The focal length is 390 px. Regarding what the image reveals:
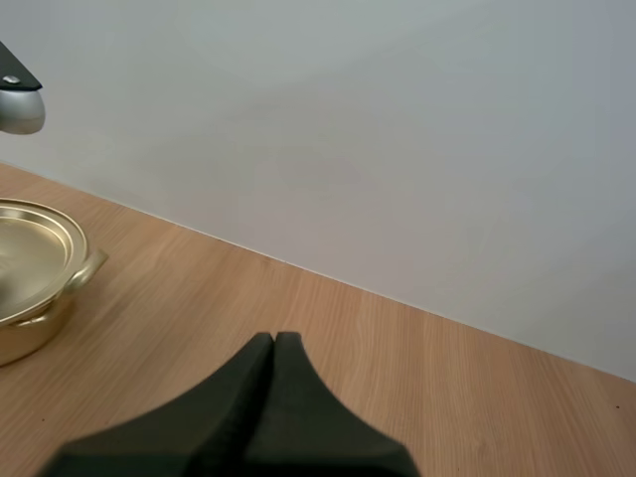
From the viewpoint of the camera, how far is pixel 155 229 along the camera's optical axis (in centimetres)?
49.8

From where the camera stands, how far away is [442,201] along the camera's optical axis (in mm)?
419

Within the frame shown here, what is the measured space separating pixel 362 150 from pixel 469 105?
0.112 metres

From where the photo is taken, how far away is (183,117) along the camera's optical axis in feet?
1.413

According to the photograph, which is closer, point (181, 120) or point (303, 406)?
point (303, 406)

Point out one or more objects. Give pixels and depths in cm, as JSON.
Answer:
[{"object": "pot", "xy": [35, 299], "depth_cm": 29.1}]

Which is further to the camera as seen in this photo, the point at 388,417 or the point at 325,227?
the point at 325,227

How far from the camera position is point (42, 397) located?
30.2cm

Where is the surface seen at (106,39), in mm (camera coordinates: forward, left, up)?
(400, 224, 213)

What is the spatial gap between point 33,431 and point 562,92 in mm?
512

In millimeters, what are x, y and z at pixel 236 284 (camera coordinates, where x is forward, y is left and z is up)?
(456, 100, -50)

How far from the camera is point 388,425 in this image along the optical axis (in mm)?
358

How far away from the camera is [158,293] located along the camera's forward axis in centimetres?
41.6

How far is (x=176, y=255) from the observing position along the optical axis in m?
0.469

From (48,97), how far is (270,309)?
367mm

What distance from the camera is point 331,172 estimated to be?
0.428 m

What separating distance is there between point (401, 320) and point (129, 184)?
1.282 feet

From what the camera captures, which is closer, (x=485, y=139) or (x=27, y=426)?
(x=27, y=426)
